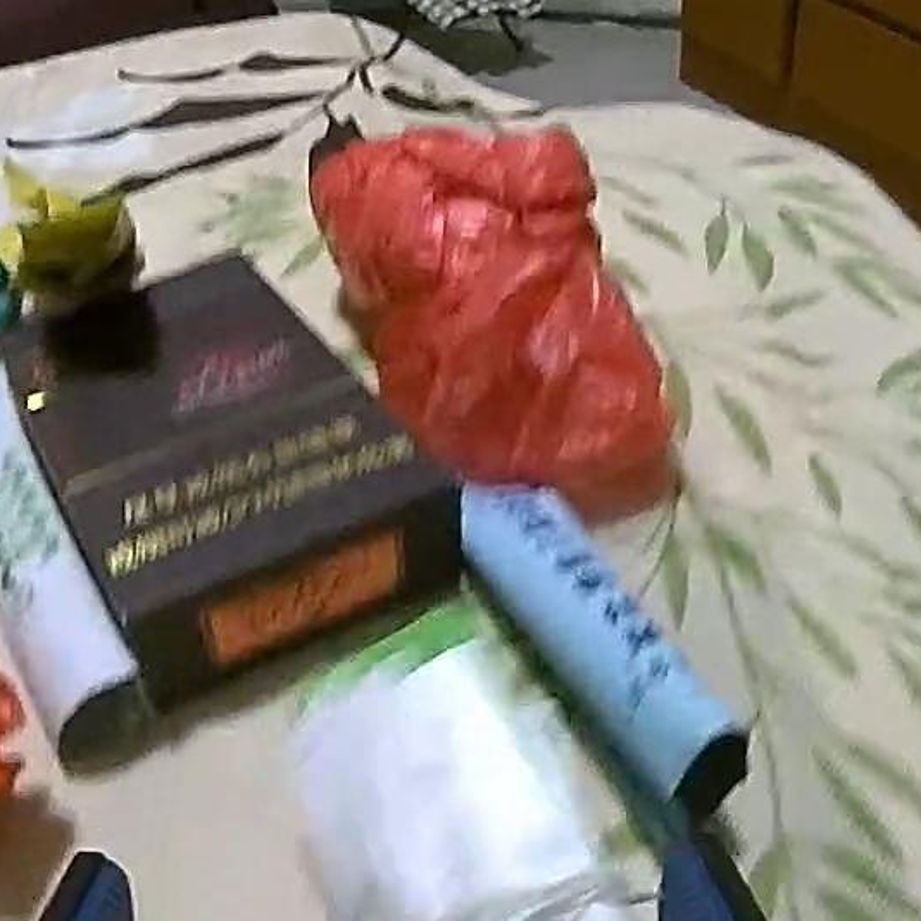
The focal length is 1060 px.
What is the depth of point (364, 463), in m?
0.163
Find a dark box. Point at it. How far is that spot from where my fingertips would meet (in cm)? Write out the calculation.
Where the fingertips would meet: at (391, 883), depth: about 13.1 cm
Dark box: at (249, 502), depth: about 15.8 cm
Ahead = object depth - fingertip depth = 15.8 - 13.1 = 2.7 cm
Right of the fingertips: about -2.1 cm
Down from the fingertips: about -5.0 cm
Distance = sqrt(ahead^2 + right^2 + down^2) = sqrt(2.7^2 + (-2.1)^2 + (-5.0)^2) = 6.1 cm
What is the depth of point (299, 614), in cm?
16.0
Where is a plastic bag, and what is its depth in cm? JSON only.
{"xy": [516, 363], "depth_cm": 17.5}
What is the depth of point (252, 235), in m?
0.256
